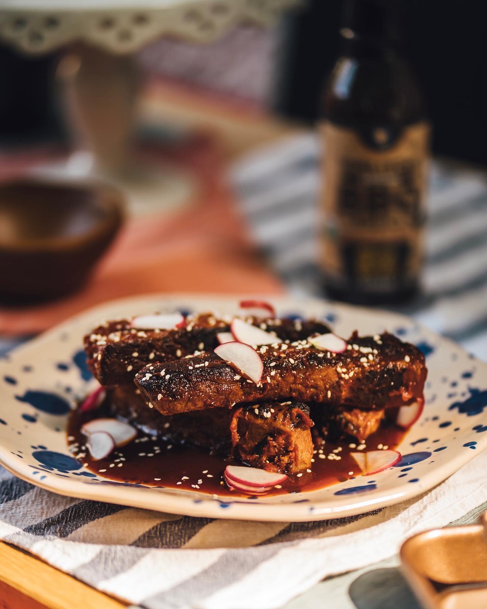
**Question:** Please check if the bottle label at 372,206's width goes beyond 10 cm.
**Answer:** No

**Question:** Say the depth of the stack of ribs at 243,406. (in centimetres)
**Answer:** 50.6 cm

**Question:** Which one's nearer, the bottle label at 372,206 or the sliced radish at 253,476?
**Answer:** The sliced radish

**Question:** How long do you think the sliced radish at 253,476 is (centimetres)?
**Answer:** 2.7 cm

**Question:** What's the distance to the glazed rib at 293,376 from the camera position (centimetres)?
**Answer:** 50.7 cm

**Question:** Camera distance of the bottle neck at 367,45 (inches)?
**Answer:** 25.9 in

